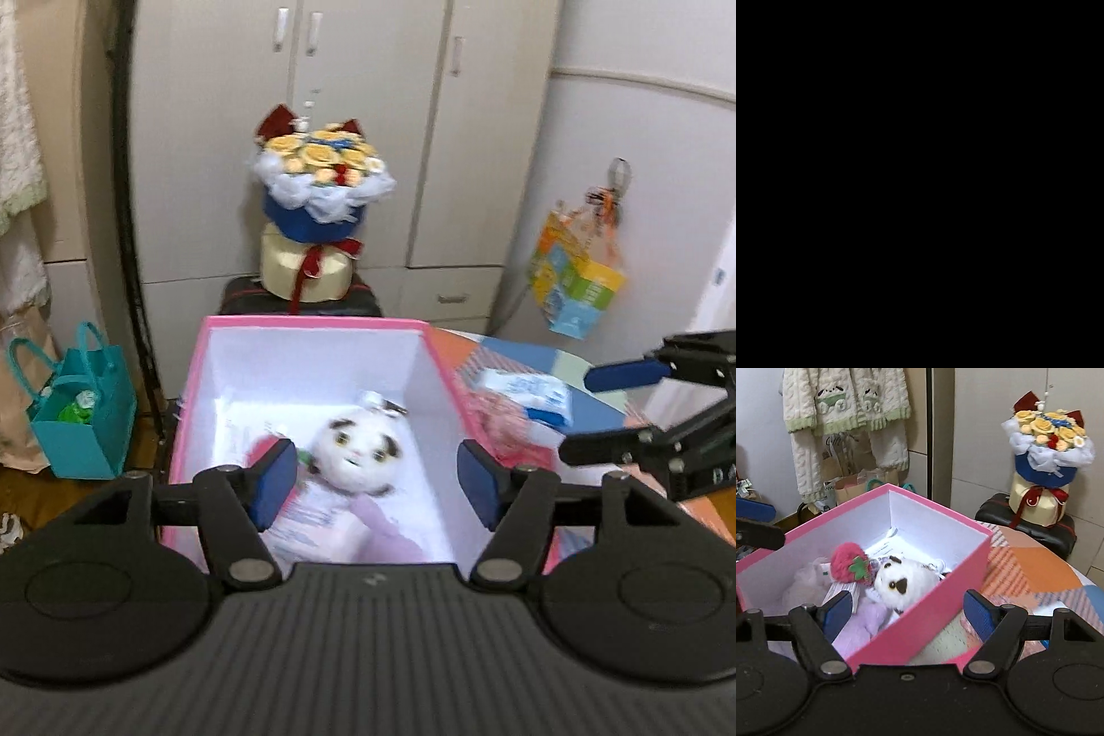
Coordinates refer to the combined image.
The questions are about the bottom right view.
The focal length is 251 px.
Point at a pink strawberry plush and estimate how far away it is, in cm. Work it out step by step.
Location: (850, 565)
Endpoints: (850, 583), (853, 542)
Apparent size = sqrt((853 - 850)^2 + (583 - 542)^2) = 41 px
True size ≈ 5.2 cm
Distance = focal length * true size / apparent size = 251 * 5.2 / 41 = 31.8 cm
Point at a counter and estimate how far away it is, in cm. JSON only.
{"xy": [1037, 570], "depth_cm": 40.5}
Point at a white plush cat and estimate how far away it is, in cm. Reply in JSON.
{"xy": [904, 582], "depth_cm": 29.7}
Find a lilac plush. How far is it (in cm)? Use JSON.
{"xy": [863, 620], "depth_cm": 29.4}
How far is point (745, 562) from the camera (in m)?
0.280
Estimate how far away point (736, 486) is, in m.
1.043
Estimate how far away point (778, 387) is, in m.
1.129
